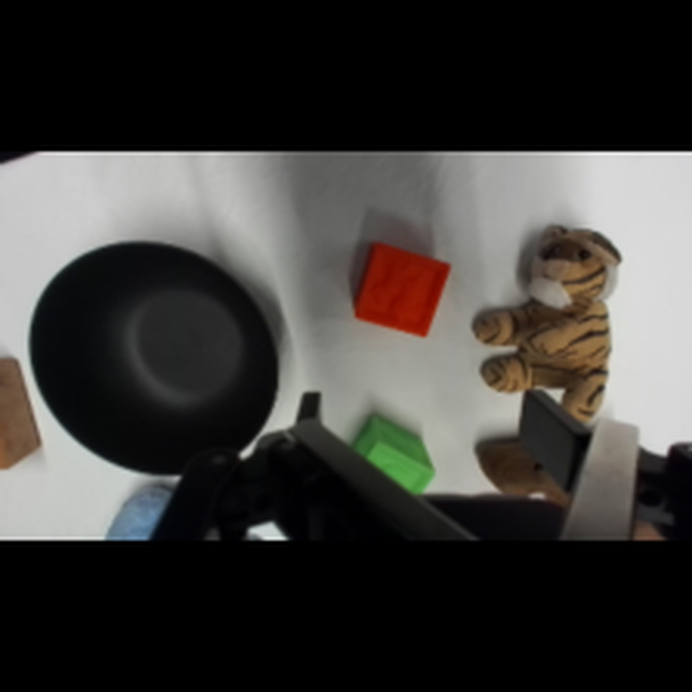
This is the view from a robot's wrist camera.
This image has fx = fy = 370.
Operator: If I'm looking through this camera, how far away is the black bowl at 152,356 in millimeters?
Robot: roughly 320 mm
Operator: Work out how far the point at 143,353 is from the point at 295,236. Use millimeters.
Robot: roughly 163 mm
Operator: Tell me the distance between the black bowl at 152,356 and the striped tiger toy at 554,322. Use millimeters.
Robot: roughly 322 mm
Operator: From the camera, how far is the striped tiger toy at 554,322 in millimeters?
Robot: roughly 273 mm
